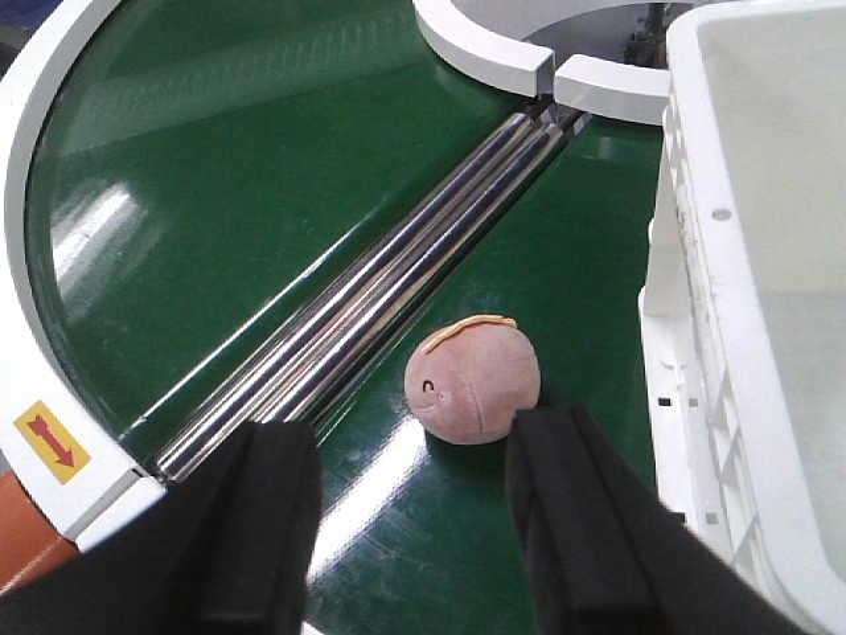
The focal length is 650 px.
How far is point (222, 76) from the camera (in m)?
0.83
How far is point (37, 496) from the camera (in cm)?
44.6
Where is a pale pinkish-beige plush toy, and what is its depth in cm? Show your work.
Position in the image: (471, 373)
Edges: (411, 410), (534, 355)
Span in the image = sqrt((534 - 411)^2 + (410 - 355)^2) = 135 px
Physical span: about 8.9 cm
Distance = focal length * physical span / span in the image = 650 * 8.9 / 135 = 42.9 cm
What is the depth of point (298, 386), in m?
0.52
